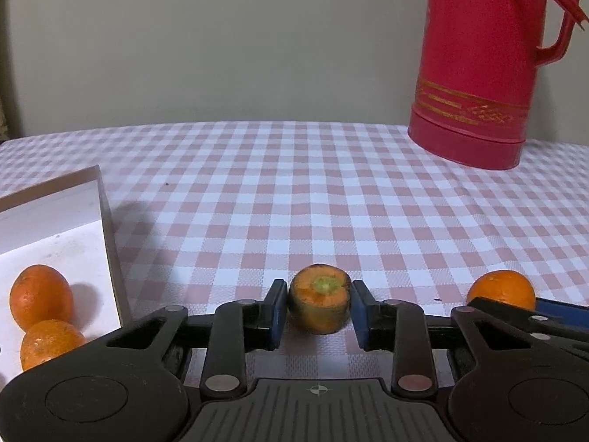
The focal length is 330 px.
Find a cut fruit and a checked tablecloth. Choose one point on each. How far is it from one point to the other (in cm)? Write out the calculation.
Cut fruit: at (319, 303), depth ~ 14.1 cm
Checked tablecloth: at (319, 191), depth ~ 27.5 cm
Offset in the image plane ~ 5.6 cm
Depth offset = 27.5 - 14.1 = 13.4 cm
Total distance = sqrt(offset in the image plane**2 + depth offset**2) = sqrt(5.6**2 + 13.4**2) = 14.5 cm
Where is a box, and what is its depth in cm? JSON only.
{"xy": [55, 230], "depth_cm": 19.4}
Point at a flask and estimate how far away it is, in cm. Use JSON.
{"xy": [490, 36], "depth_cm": 26.1}
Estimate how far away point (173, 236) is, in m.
0.21
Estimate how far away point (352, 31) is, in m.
0.39
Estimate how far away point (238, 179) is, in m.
0.29
